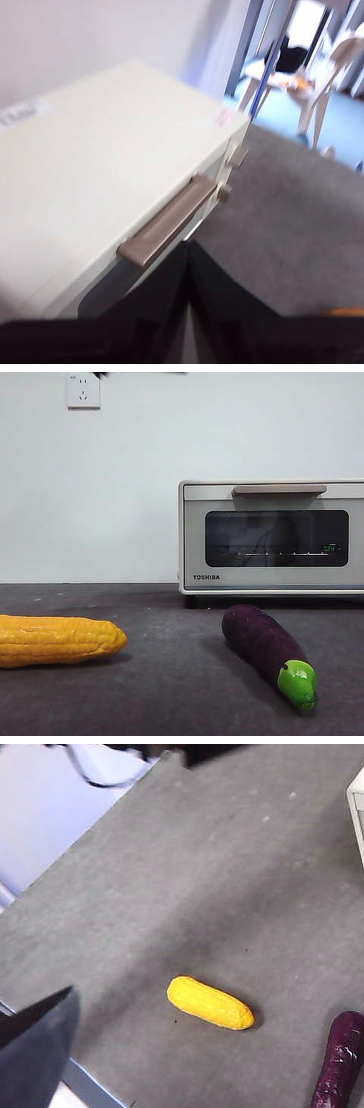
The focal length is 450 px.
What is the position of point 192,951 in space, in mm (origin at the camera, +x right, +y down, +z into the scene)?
(16, 39, 694)

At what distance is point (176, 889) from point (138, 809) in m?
0.306

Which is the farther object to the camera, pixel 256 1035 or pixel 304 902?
pixel 304 902

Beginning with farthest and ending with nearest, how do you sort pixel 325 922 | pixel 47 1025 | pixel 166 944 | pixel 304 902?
1. pixel 166 944
2. pixel 304 902
3. pixel 325 922
4. pixel 47 1025

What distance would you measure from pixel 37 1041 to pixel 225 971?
54.5cm

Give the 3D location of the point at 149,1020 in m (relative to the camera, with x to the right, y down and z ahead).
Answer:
(-0.043, 0.132, 0.651)

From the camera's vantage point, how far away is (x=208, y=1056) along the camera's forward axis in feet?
1.893

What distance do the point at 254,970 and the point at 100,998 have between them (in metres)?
0.245

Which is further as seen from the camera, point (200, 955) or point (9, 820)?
point (9, 820)

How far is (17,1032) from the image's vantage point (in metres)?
0.102

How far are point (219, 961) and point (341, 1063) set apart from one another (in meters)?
0.247

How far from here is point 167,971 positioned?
2.269ft

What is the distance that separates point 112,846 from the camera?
0.963 metres

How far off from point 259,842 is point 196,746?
1.494 ft

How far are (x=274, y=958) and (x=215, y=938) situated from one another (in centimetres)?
10.8

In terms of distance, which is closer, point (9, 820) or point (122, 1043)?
point (122, 1043)

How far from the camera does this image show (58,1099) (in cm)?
64.3

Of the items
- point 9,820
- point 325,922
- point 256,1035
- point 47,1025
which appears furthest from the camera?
point 9,820

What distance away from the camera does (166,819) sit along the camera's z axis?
942 millimetres

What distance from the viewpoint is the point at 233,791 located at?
0.900 meters

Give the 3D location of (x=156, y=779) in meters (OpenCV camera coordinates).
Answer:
(-0.059, -0.342, 1.064)

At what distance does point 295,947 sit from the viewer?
0.614 metres

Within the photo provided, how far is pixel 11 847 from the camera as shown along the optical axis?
5.191 ft
